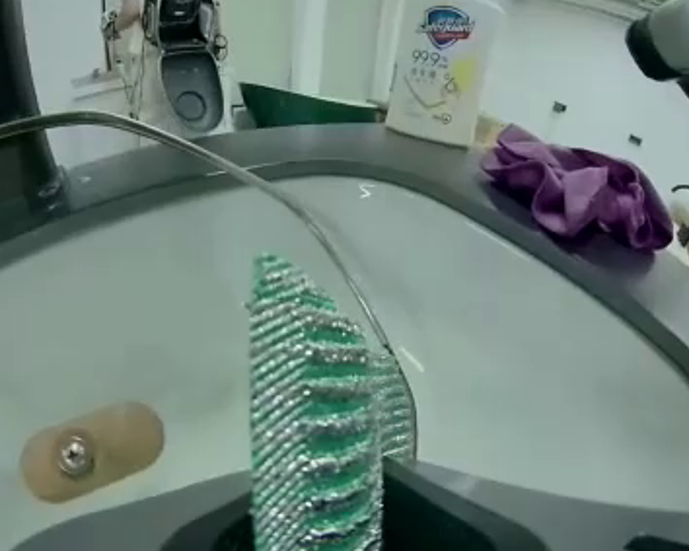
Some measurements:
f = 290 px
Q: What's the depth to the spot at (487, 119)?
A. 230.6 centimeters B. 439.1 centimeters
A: A.
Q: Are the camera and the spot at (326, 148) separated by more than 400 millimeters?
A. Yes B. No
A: B.
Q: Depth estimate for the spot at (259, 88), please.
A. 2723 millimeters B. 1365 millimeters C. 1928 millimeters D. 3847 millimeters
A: C.
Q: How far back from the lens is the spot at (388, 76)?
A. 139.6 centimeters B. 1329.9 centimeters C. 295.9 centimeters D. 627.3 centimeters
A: C.
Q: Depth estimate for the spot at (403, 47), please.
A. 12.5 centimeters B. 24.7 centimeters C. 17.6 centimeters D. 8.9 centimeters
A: B.
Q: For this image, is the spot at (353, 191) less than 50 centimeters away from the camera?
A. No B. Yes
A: B.
